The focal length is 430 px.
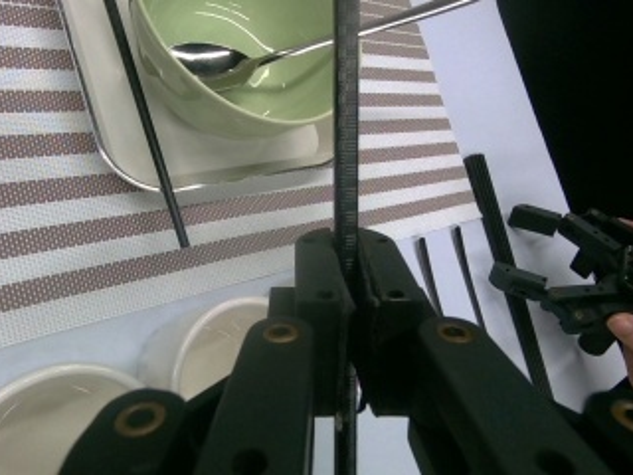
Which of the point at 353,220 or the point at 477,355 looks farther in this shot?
the point at 353,220

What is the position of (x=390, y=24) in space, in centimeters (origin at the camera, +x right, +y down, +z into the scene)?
(4.1, -11.8, 23.8)

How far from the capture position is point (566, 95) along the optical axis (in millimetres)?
516

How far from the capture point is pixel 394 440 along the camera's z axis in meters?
0.278

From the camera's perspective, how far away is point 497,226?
38.5 cm

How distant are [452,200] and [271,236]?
0.588 feet

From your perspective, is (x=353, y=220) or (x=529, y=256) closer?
(x=353, y=220)

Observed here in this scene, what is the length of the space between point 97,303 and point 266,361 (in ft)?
0.538

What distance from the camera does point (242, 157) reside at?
10.05 inches

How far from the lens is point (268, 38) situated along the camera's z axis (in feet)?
0.864

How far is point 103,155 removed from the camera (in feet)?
0.634

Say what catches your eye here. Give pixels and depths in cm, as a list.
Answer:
- steel tray (91, 109): 19.5 cm
- green bowl (266, 94): 26.3 cm

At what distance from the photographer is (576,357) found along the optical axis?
41.9cm

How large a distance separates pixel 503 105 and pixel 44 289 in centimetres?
44.0

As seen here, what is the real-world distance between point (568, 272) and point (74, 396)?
0.450m

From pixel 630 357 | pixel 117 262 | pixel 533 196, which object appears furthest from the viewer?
pixel 533 196

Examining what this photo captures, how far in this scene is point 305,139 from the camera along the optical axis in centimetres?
28.6

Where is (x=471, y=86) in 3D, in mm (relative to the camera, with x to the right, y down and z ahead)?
(151, -148, 423)
